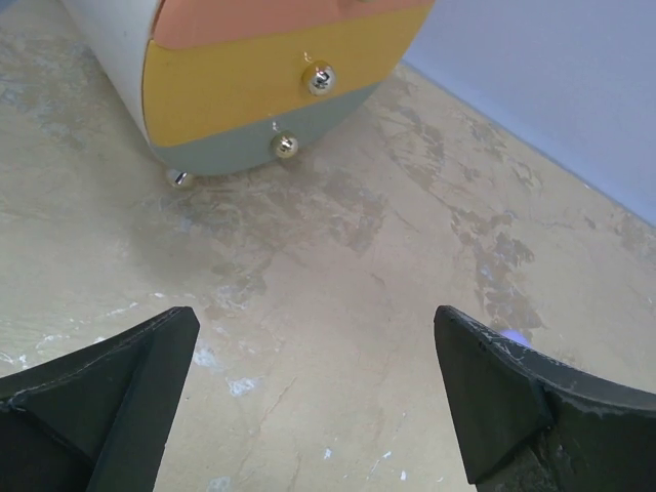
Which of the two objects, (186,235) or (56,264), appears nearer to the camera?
(56,264)

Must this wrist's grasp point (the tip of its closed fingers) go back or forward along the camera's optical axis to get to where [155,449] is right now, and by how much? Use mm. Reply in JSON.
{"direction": "back", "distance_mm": 33}

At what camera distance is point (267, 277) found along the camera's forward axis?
351 millimetres

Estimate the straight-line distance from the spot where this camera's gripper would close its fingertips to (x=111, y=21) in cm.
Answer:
17.0

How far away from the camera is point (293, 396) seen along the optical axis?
323 mm

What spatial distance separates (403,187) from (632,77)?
32.8 centimetres

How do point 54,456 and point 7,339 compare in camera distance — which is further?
point 7,339

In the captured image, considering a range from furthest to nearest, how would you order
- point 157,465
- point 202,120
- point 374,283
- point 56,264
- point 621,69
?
point 621,69 > point 374,283 > point 56,264 > point 202,120 > point 157,465

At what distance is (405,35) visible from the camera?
31.3cm

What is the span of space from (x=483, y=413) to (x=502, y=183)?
481 millimetres

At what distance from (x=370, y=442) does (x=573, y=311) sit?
32.1 cm

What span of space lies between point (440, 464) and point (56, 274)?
13.73 inches

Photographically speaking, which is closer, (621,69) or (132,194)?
(132,194)

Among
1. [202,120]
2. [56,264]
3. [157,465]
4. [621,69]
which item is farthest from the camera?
[621,69]

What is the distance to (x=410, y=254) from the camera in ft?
1.38

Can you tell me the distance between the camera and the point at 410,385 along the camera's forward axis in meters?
0.37

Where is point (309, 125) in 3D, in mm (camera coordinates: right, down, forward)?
(-21, -107, 344)

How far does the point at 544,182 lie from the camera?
564 mm

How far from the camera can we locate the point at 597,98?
0.53 meters

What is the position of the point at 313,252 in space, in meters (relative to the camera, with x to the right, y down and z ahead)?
(-0.019, 0.003, 0.378)

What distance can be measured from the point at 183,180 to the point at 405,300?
0.23m

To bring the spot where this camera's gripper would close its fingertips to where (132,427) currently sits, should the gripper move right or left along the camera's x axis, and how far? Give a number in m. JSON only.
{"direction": "left", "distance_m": 0.044}

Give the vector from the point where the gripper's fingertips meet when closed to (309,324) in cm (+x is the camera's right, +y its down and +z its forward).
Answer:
(-1.3, 4.1, 20.2)

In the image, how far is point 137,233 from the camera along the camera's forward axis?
1.055 ft

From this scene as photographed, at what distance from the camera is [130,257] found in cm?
31.3

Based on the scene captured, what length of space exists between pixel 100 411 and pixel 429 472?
0.33 metres

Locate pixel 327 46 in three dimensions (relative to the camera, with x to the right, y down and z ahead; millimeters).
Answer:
(-4, -132, 258)
